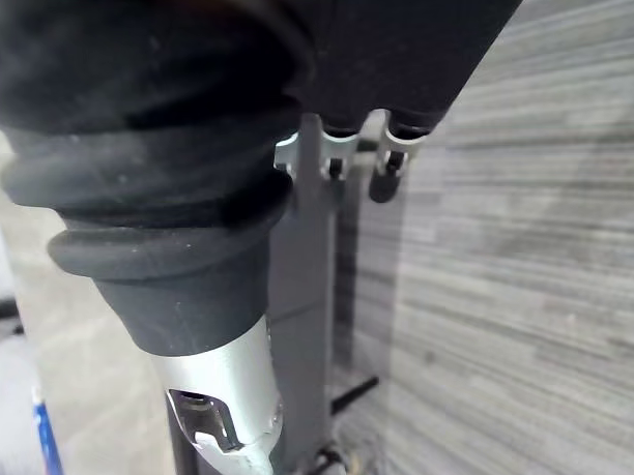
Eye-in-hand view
Operator: which one closer to camera, the point at (x=583, y=447) or the point at (x=369, y=303)? Answer in a sentence.
Robot: That would be the point at (x=583, y=447).
Operator: Would you say the point at (x=595, y=58) sits under 1000 millimeters away from the camera?
Robot: Yep.
Operator: depth from camera for the point at (x=415, y=68)
In millimeters, please. Tell me briefly.
Robot: About 83 millimeters.
Operator: Tell me the distance from the camera to the point at (x=586, y=145). In millimeters, please. Tell me briefly.
Robot: About 558 millimeters.
Operator: Based on this photo, what's the distance between the point at (x=583, y=447) and the point at (x=369, y=303)? In millimeters, please. Answer in a sentence.
Robot: My estimate is 562 millimeters.
Operator: Please report the distance between the lens and the point at (x=482, y=136). In millimeters, please. Answer in a sentence.
Robot: That's 678 millimeters.
